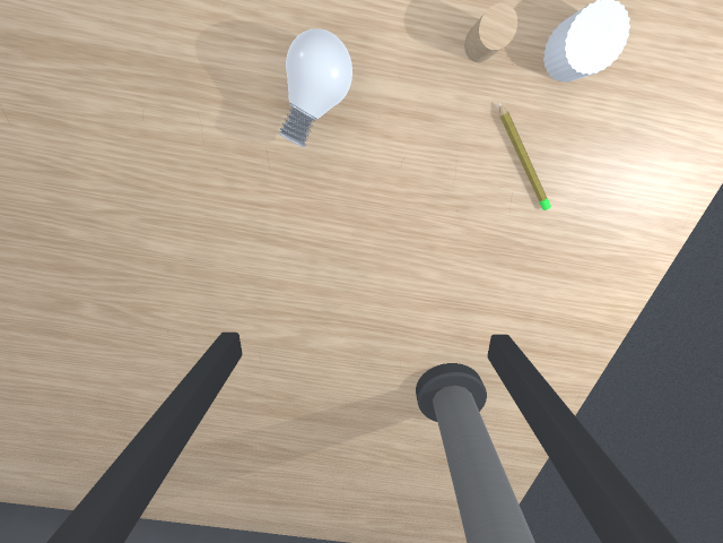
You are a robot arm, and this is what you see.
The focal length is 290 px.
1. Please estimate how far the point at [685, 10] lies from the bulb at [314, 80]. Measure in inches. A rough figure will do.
roughly 12 inches
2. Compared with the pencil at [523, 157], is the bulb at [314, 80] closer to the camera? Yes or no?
yes
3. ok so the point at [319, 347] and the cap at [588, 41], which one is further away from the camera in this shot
the point at [319, 347]
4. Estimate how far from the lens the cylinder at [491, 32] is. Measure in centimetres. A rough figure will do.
roughly 21 centimetres
